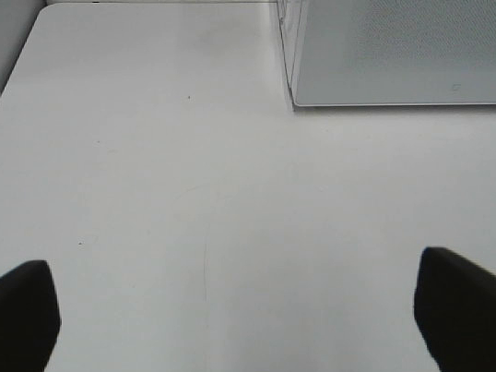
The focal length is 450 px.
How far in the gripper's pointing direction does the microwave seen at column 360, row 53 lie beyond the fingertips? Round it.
40 centimeters

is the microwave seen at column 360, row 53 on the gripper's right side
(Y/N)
Y

